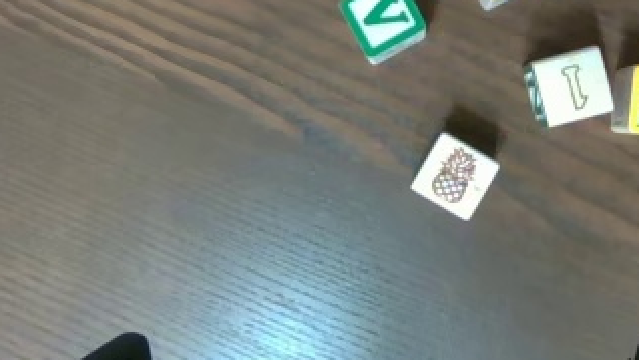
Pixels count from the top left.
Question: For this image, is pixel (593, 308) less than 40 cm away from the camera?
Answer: yes

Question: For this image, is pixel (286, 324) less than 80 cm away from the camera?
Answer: yes

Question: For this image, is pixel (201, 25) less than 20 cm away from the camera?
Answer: no

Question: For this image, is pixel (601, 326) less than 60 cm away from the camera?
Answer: yes

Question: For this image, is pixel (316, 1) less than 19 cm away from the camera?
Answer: no

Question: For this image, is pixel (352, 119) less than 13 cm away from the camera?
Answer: no

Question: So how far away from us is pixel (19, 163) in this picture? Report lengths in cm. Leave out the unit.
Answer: 35.2

